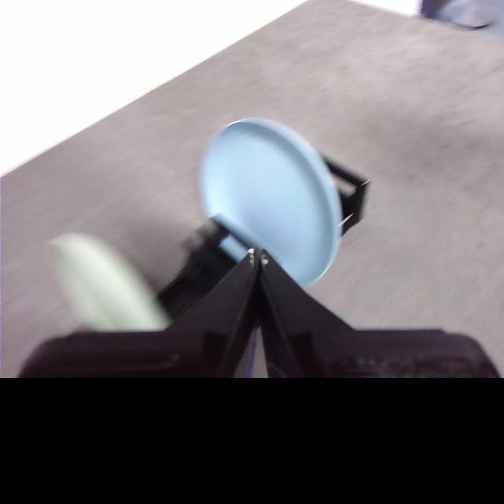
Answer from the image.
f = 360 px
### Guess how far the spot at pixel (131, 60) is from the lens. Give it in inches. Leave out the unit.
28.2

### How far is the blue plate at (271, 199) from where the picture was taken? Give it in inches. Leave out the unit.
17.3

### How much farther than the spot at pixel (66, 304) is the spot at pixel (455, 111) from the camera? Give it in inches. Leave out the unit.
6.4

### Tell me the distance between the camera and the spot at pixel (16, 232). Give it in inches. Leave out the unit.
22.0

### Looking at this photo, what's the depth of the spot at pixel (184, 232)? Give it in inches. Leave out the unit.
20.8

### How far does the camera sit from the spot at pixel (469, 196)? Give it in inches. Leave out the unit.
20.2

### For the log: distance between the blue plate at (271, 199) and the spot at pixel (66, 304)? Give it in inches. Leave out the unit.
11.9

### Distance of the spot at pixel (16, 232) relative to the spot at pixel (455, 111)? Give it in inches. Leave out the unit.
29.8

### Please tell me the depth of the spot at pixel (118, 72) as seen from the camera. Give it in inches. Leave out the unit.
27.9

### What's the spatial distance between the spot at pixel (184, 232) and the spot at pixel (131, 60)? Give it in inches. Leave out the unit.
15.7

